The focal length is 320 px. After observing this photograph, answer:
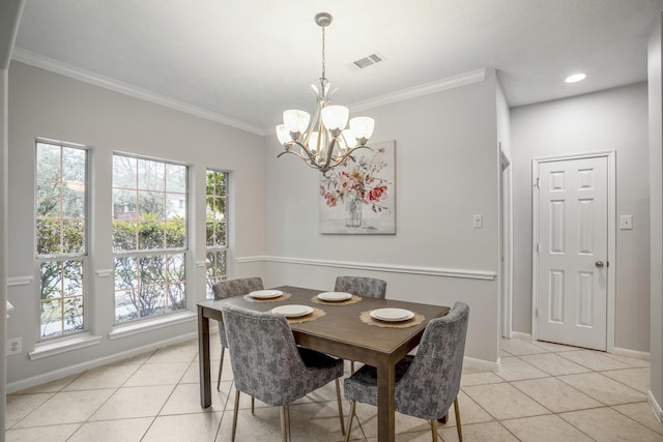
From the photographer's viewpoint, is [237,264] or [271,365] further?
[237,264]

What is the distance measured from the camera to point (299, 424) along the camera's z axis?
6.84 ft

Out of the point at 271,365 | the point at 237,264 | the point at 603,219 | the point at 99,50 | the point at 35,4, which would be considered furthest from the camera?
the point at 237,264

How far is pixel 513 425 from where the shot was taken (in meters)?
2.06

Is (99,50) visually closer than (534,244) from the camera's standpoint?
Yes

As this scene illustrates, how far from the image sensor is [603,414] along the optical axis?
2.17 metres

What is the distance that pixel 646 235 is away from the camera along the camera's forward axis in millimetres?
3031

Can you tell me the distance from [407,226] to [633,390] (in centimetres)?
213

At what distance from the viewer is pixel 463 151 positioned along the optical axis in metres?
2.96

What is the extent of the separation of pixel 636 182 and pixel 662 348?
175 cm

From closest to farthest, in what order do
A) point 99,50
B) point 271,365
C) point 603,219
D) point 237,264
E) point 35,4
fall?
point 271,365, point 35,4, point 99,50, point 603,219, point 237,264

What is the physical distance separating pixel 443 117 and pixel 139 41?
8.51ft

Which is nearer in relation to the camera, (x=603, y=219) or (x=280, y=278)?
(x=603, y=219)

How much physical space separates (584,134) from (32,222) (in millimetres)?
5117

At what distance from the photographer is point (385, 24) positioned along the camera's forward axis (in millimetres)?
2176

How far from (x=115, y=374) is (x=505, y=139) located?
4250 mm

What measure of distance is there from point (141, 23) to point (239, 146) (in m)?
2.11

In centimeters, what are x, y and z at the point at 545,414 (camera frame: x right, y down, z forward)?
(144, 131, 218)

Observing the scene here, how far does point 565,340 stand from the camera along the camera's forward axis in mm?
3414

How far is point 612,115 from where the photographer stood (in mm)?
3189

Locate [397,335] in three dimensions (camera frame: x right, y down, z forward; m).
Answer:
(0.33, 0.58, 1.64)

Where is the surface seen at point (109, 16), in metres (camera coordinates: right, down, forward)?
(-1.43, -1.32, 2.07)

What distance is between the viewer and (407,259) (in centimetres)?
327
